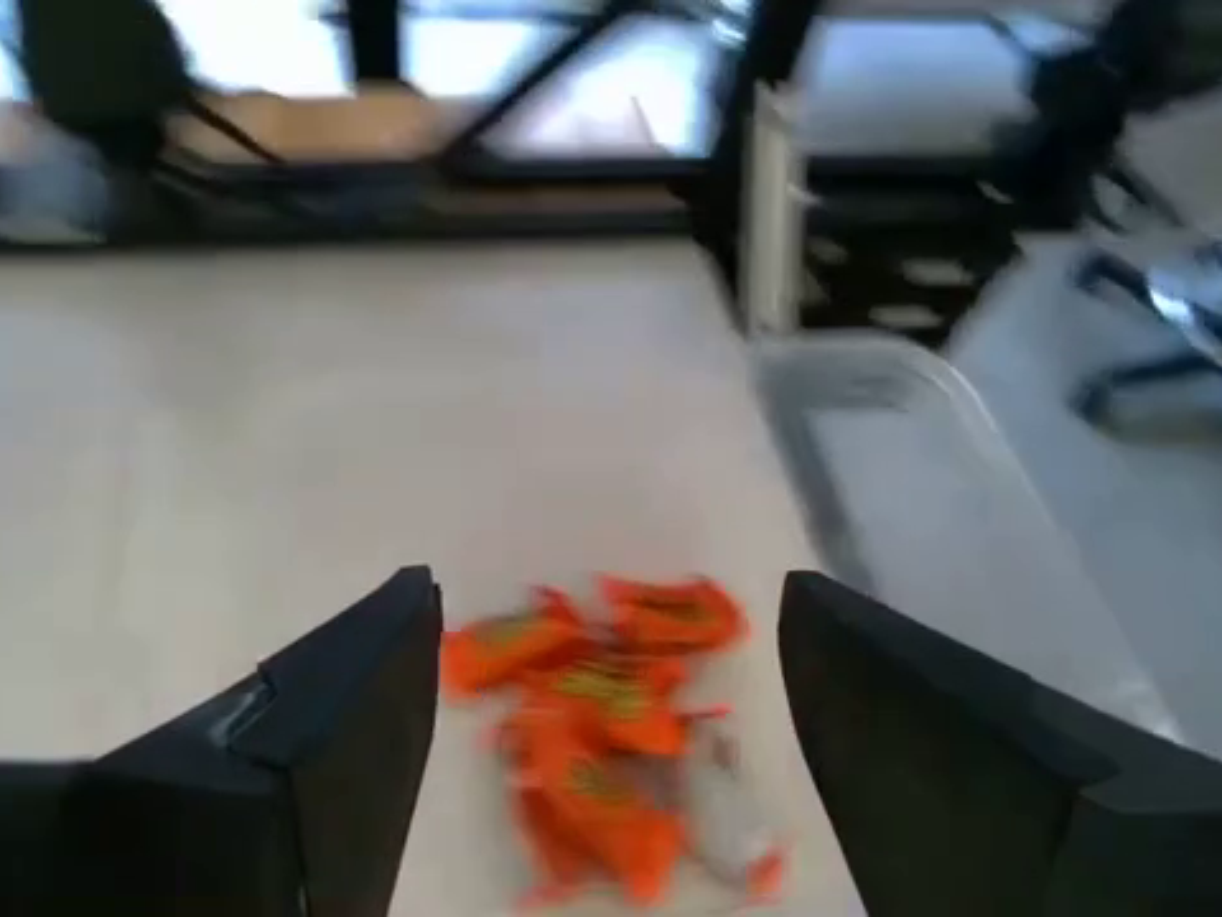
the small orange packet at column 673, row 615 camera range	15.2 in.
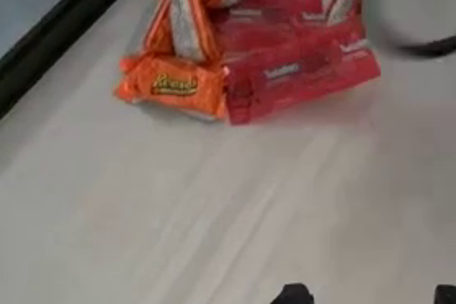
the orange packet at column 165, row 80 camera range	14.5 in.
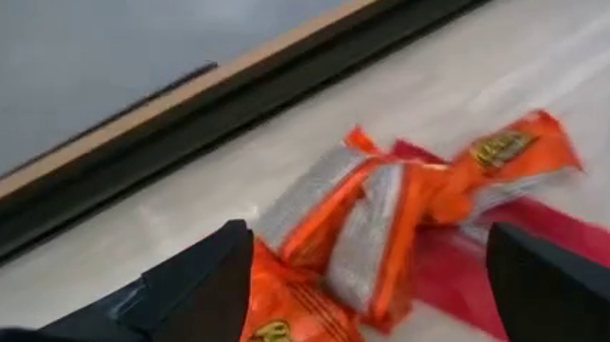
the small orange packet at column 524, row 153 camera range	7.1 in.
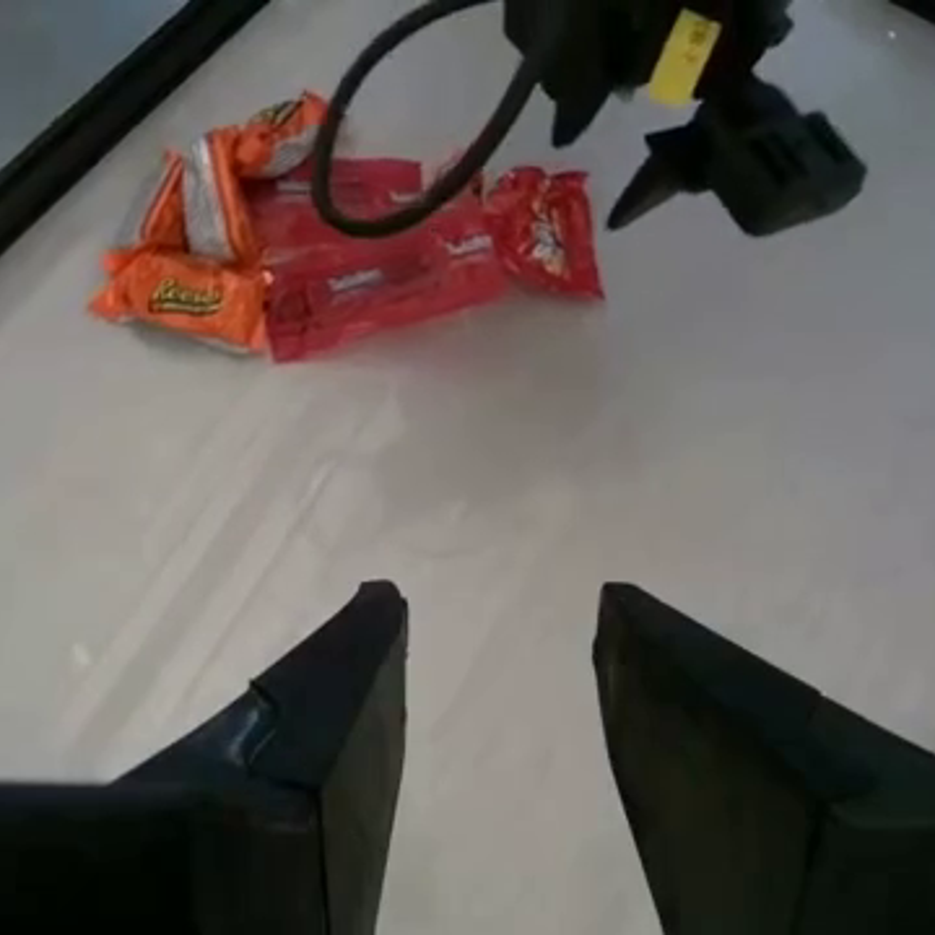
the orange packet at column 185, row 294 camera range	14.8 in.
